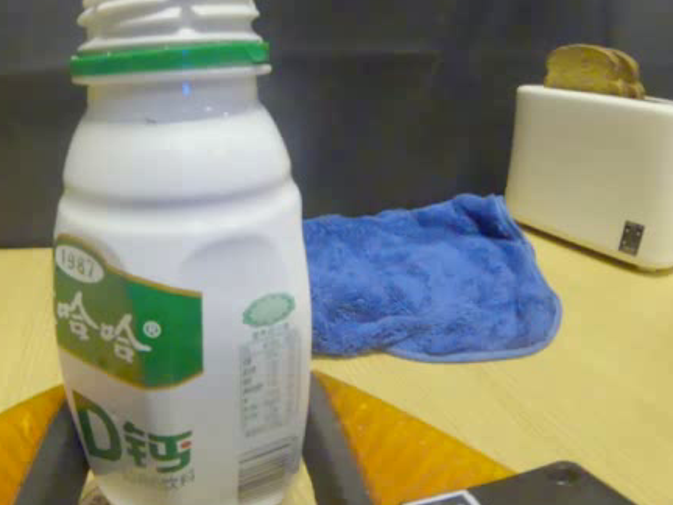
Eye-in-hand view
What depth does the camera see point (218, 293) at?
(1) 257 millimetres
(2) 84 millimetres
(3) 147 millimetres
2
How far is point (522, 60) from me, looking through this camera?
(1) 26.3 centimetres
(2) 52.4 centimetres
2
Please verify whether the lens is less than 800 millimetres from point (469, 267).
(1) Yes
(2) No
1
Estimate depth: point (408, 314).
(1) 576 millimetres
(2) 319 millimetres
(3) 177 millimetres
2
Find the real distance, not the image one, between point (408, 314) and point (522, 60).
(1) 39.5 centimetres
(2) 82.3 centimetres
1
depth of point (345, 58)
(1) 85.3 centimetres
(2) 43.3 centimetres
2
